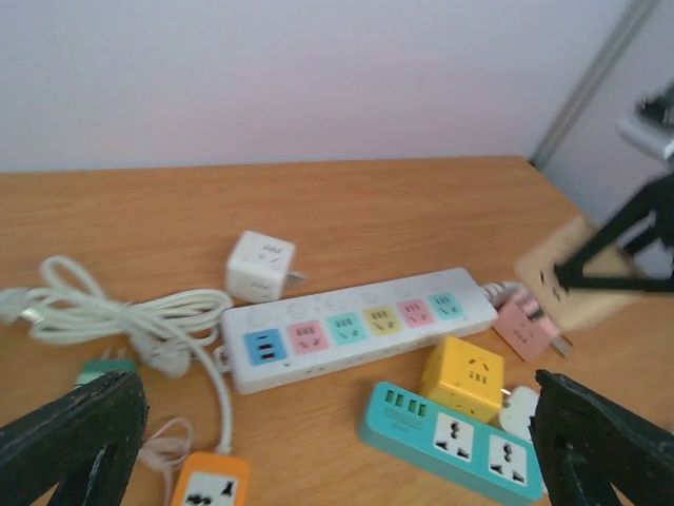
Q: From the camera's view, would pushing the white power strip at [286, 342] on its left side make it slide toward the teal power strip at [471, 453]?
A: yes
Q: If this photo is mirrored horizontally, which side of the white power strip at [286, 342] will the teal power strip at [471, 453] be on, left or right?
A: left
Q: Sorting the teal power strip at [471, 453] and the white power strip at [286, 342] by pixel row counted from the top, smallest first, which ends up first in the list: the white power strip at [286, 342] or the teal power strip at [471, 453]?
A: the white power strip
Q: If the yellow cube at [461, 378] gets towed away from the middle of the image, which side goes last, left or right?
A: left
